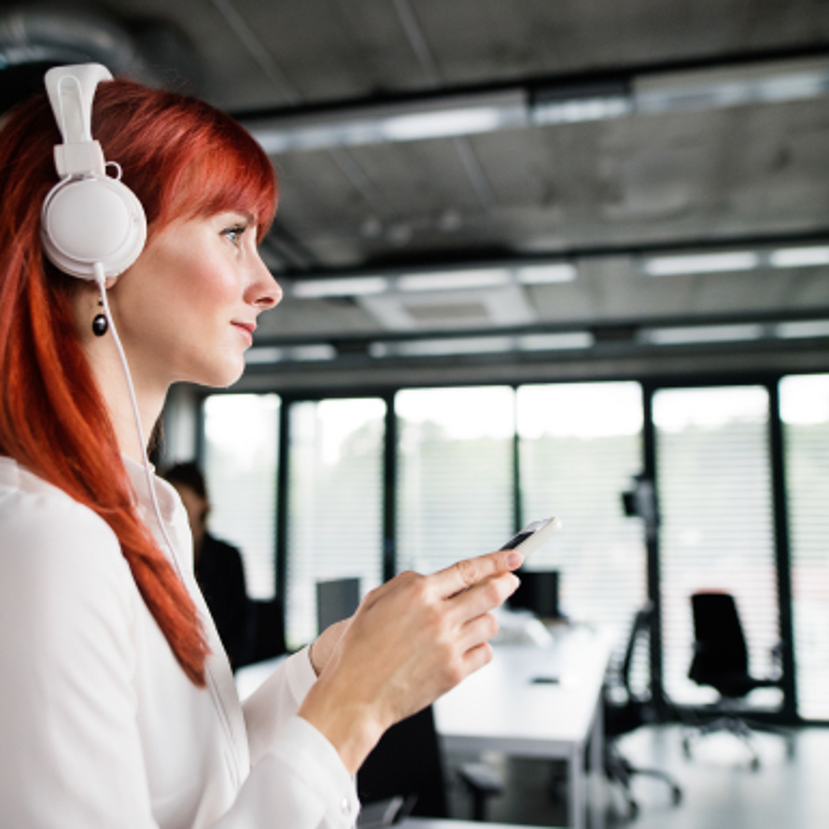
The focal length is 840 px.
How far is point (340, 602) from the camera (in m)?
3.459
